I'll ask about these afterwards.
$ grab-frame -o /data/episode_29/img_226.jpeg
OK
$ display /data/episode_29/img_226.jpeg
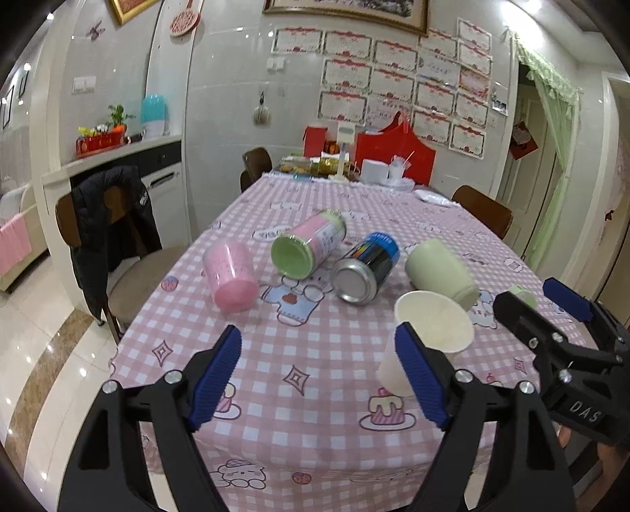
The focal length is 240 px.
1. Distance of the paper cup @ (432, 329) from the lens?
roughly 20.2 cm
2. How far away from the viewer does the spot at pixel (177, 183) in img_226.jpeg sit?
roughly 128.4 cm
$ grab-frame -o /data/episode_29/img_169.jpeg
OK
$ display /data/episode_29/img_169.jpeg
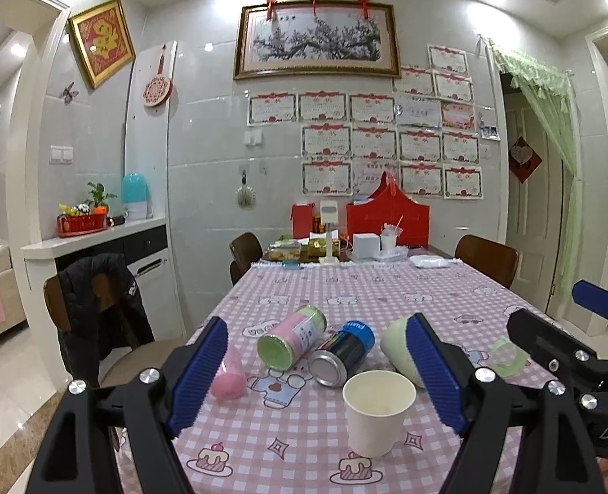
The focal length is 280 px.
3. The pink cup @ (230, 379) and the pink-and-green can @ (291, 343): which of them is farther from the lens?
the pink-and-green can
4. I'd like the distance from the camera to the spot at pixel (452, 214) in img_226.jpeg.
roughly 74.7 cm
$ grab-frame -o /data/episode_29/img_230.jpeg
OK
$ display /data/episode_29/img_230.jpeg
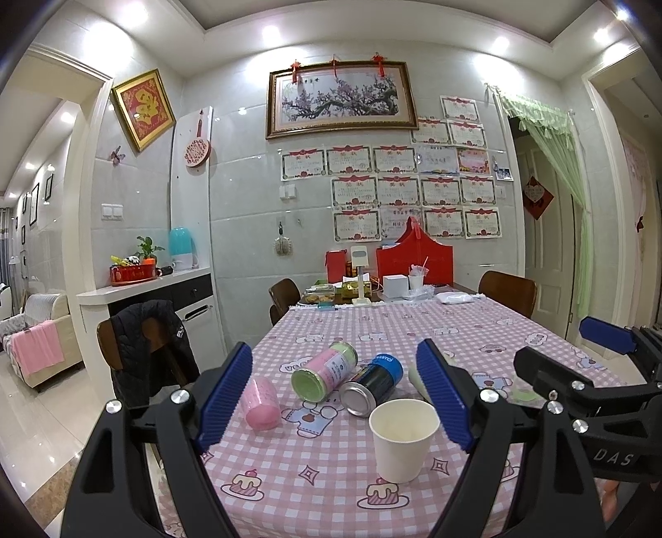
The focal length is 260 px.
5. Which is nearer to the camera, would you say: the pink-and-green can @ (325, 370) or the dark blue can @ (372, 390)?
the dark blue can
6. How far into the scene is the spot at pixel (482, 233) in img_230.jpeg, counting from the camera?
roughly 140.3 cm
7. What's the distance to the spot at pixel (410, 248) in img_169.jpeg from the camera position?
roughly 122.4 cm
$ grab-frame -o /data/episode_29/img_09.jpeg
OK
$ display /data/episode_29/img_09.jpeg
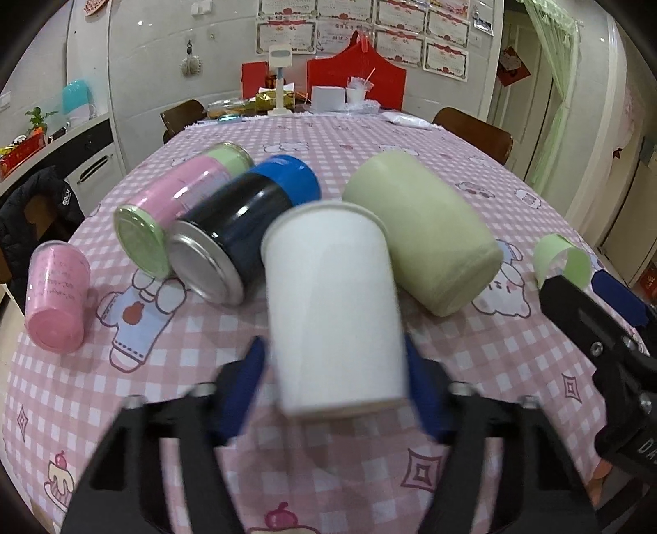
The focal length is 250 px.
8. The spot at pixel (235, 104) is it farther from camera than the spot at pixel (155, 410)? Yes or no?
yes
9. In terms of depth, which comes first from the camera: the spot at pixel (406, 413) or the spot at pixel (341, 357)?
the spot at pixel (341, 357)
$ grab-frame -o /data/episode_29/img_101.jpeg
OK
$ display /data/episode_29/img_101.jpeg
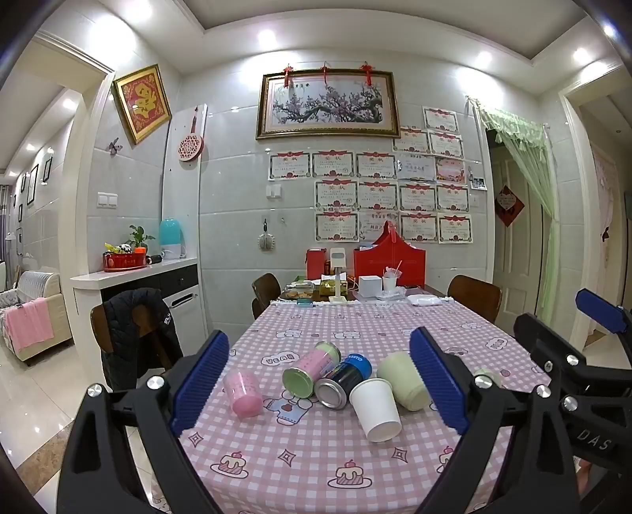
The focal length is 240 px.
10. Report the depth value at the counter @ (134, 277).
roughly 93.9 cm
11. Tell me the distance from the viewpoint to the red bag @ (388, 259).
roughly 130.0 cm
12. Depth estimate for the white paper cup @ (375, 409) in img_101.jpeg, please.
roughly 29.5 cm
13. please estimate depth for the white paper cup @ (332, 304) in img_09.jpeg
roughly 9.5 cm
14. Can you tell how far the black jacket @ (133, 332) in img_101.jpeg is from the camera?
roughly 75.0 cm
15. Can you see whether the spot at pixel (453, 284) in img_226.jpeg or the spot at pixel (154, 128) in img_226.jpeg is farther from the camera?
the spot at pixel (154, 128) in img_226.jpeg
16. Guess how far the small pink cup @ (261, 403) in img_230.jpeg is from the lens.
roughly 31.9 cm
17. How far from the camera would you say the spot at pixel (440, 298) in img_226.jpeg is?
roughly 20.1 cm
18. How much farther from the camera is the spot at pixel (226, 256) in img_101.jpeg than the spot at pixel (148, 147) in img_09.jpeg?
61.2 cm
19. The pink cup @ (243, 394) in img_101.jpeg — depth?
roughly 33.5 cm
